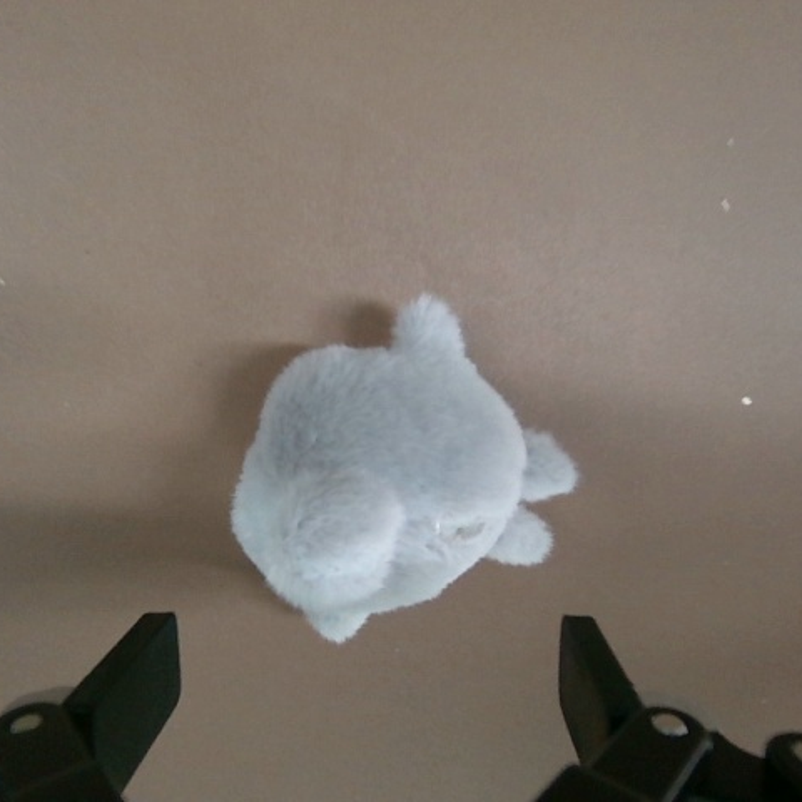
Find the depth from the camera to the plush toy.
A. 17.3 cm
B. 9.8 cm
A
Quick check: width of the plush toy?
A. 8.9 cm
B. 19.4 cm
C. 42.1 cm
A
